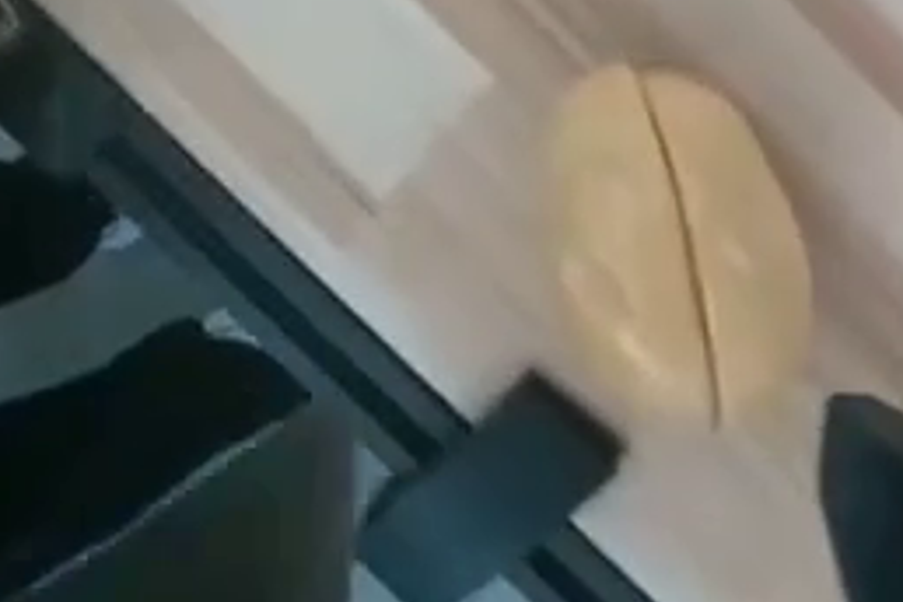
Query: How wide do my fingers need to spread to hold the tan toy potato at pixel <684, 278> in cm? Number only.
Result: 3.5
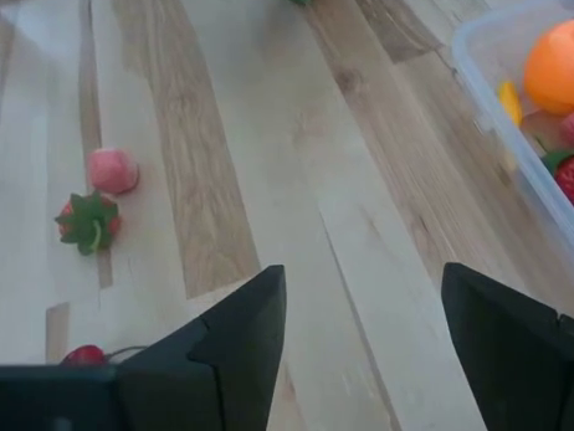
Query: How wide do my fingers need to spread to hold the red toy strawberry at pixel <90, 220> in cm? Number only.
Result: 3.2
